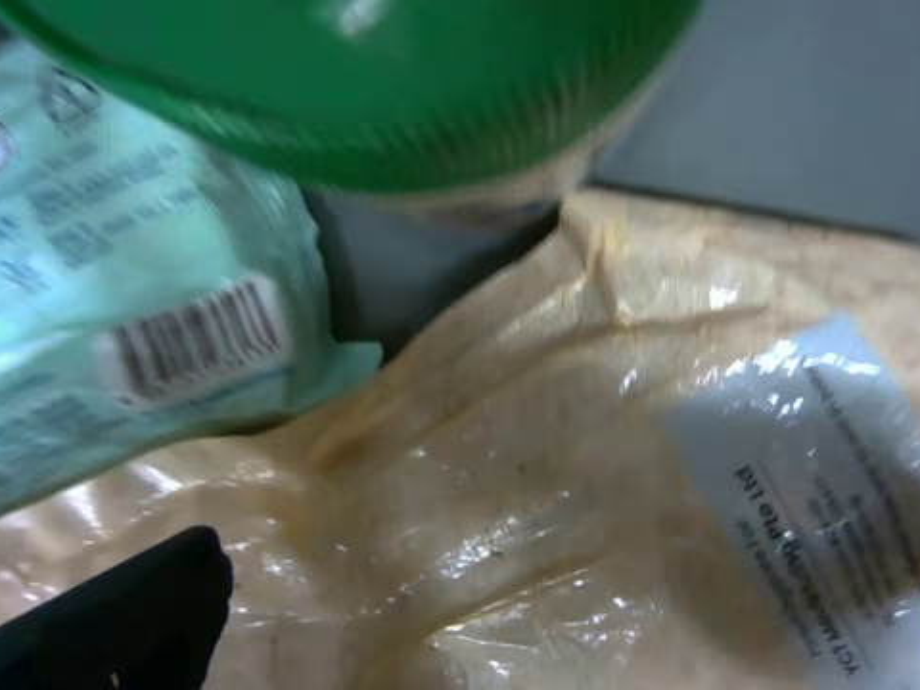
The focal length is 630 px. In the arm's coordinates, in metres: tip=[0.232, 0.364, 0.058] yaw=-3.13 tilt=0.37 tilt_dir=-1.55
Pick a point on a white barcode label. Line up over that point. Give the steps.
White barcode label: pixel (211, 342)
Where the gripper would land: (539, 538)
Gap right in the image ≈ -0.056 m
Gap up in the image ≈ 0.033 m
Image right, in the arm's axes = (cos(yaw), sin(yaw)) = (cos(-3.13), sin(-3.13)) = (-1.000, -0.012)
Image up, in the arm's axes = (-sin(yaw), cos(yaw)) = (0.012, -1.000)
Move = gap right × image right + gap up × image up = -0.056 × (-1.000, -0.012) + 0.033 × (0.012, -1.000) = (0.056, -0.032) m
Target = tip + move = (0.232, 0.364) + (0.056, -0.032) = (0.288, 0.332) m
Length of the move = √(0.056² + (-0.032)²) = 0.064 m
Lined up before the move (within 0.02 m)? 0.064 ≥ 0.02, so no
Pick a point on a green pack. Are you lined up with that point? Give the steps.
Green pack: pixel (131, 307)
Where the gripper would land: (539, 538)
Gap right in the image ≈ -0.068 m
Gap up in the image ≈ 0.039 m
Image right, in the arm's axes = (cos(yaw), sin(yaw)) = (cos(-3.13), sin(-3.13)) = (-1.000, -0.012)
Image up, in the arm's axes = (-sin(yaw), cos(yaw)) = (0.012, -1.000)
Move = gap right × image right + gap up × image up = -0.068 × (-1.000, -0.012) + 0.039 × (0.012, -1.000) = (0.068, -0.038) m
Target = tip + move = (0.232, 0.364) + (0.068, -0.038) = (0.300, 0.326) m
Length of the move = √(0.068² + (-0.038)²) = 0.078 m
Lined up (within 0.02 m)? 0.078 ≥ 0.02, so no
